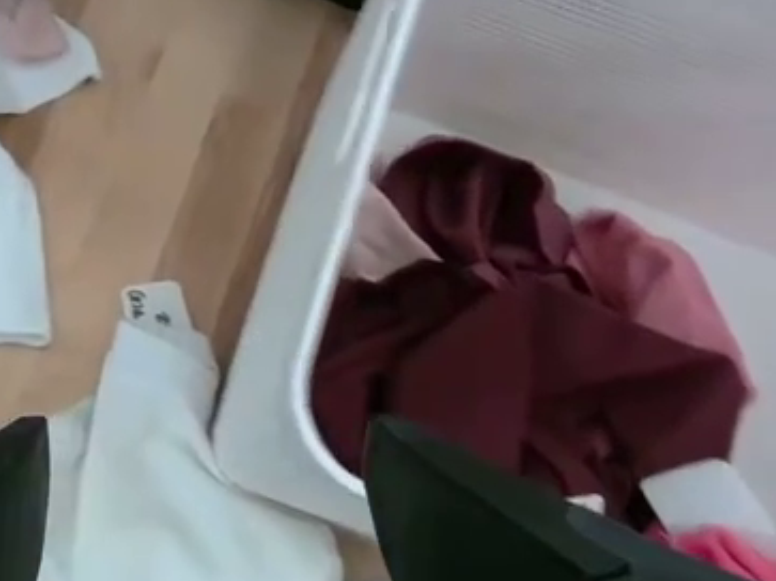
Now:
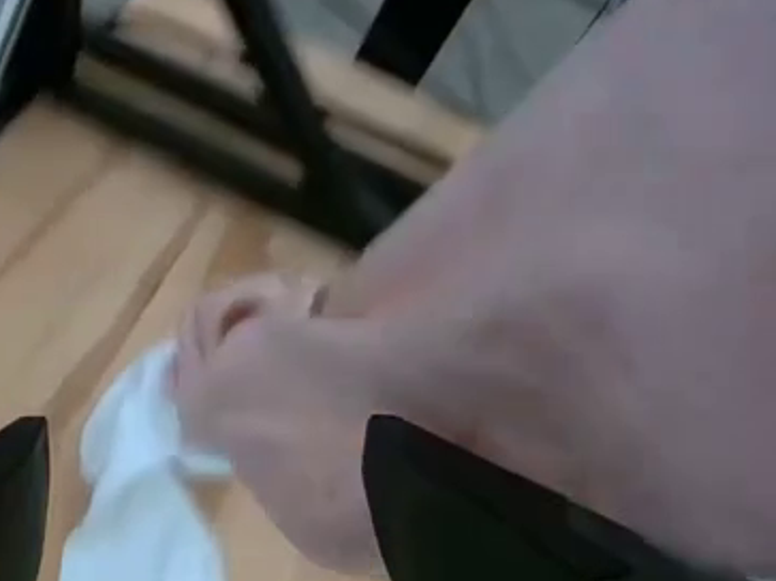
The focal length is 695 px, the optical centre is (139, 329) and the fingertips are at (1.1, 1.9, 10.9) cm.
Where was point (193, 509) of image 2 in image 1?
[7, 156]
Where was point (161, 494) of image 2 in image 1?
out of view
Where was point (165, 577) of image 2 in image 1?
out of view
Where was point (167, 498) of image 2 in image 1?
out of view
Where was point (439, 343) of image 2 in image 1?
out of view
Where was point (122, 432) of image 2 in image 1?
out of view
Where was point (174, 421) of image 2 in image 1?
out of view
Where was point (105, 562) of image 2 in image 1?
out of view
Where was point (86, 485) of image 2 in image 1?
out of view
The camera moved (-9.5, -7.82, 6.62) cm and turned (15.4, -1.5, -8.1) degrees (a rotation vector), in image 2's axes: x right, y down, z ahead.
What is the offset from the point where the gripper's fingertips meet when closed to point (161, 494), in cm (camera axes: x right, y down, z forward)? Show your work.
In image 1: out of view, so can't triangulate
Estimated depth ~ 33.7 cm
Right of the camera = (x - centre x) * depth / focal length = (161 - 139) * 33.7 / 695 = 1.1 cm
Down from the camera = (y - centre y) * depth / focal length = (494 - 329) * 33.7 / 695 = 8.0 cm
Offset = (right, down, depth) - fingertips = (1.1, 8.0, 33.7) - (1.1, 1.9, 10.9) = (0.0, 6.1, 22.8) cm
Between the fingers? no
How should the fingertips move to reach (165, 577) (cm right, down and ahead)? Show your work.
In image 1: out of view, so can't triangulate
Estimated depth ~ 32.8 cm
Right of the camera = (x - centre x) * depth / focal length = (165 - 139) * 32.8 / 695 = 1.2 cm
Down from the camera = (y - centre y) * depth / focal length = (577 - 329) * 32.8 / 695 = 11.7 cm
Offset = (right, down, depth) - fingertips = (1.2, 11.7, 32.8) - (1.1, 1.9, 10.9) = (0.1, 9.8, 21.9) cm
Between the fingers? no
